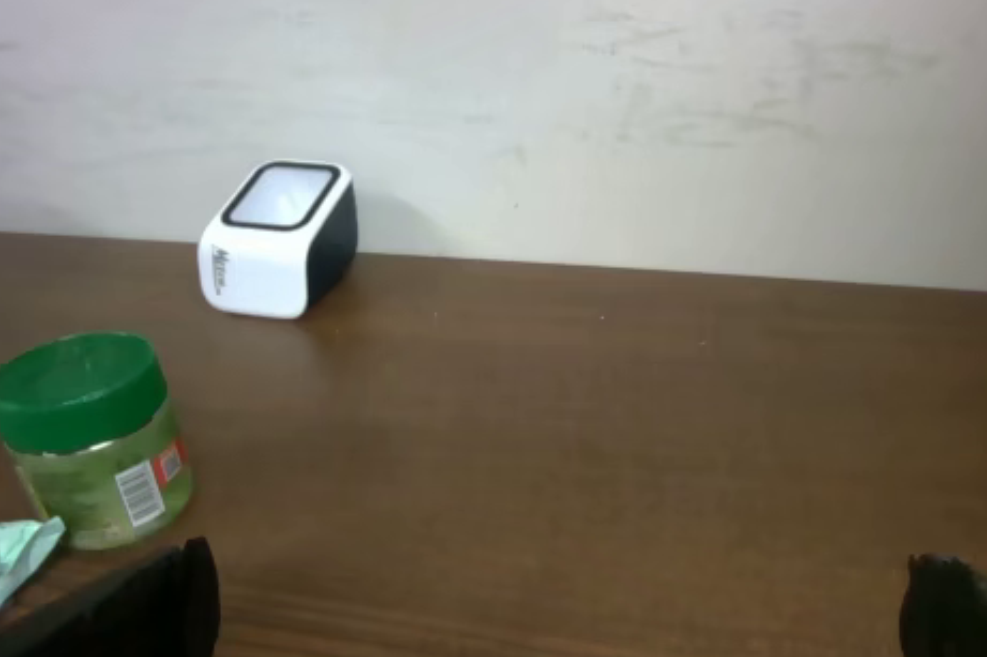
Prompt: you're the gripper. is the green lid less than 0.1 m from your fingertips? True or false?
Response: false

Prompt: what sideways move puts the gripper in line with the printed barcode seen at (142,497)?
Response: Roughly 0.186 m left for the printed barcode seen at (142,497).

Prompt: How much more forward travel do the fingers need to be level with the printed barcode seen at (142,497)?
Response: Looks like 0.186 m.

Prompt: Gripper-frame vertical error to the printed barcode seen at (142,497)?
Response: The TCP, moving up or down in the tool frame to center on the printed barcode seen at (142,497), needs to go 0.130 m down.

